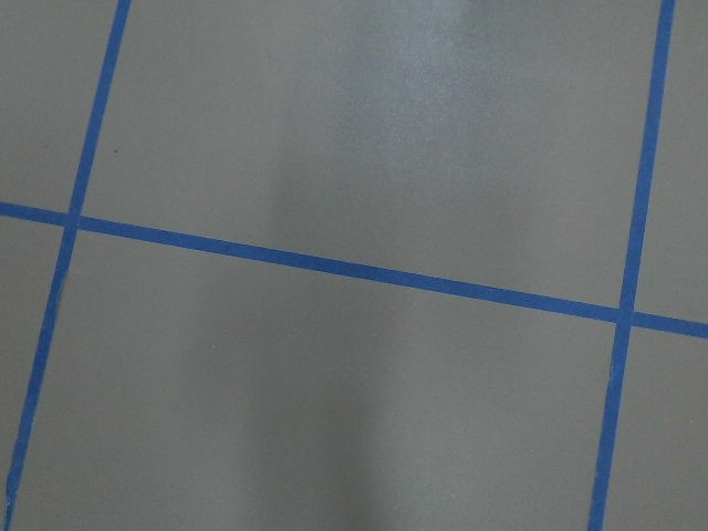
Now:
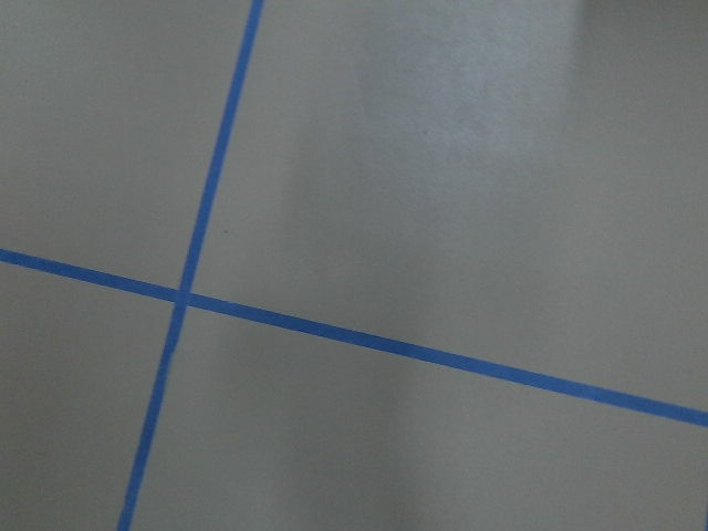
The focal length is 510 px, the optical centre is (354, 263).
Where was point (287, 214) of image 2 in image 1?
[179, 131]
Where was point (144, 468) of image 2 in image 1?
[37, 397]
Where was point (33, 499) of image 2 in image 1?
out of view
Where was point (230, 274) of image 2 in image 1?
[122, 196]
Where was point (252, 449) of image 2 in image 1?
[149, 372]
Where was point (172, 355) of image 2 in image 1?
[63, 281]
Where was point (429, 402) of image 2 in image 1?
[328, 317]
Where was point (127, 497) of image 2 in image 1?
[21, 426]
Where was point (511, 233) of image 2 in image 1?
[409, 145]
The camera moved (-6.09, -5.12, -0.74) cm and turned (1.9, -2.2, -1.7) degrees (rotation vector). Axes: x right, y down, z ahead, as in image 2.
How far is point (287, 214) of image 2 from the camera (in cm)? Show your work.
In image 1: (179, 131)
Lens distortion: small
Corrected for the turn = (179, 131) rotated by (-1.9, 2.2, 1.7) degrees = (206, 146)
Parallax in x = 206 - 287 = -81 px
Pixels from centre = 206 - 354 = -148 px
Depth = (focal length × move right - pixels from centre × move ahead) / parallax = (510 × (-6.09) - (-148) × (-0.74)) / (-81) = (-3105.9 - 109.52) / (-81) = -3215.42 / (-81) = 39.7 cm
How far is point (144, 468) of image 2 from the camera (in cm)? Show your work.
In image 1: (37, 397)
Lens distortion: small
Corrected for the turn = (37, 397) rotated by (-1.9, 2.2, 1.7) degrees = (57, 403)
Parallax in x = 57 - 144 = -87 px
Pixels from centre = 57 - 354 = -297 px
Depth = (focal length × move right - pixels from centre × move ahead) / parallax = (510 × (-6.09) - (-297) × (-0.74)) / (-87) = (-3105.9 - 219.78) / (-87) = -3325.68 / (-87) = 38.2 cm
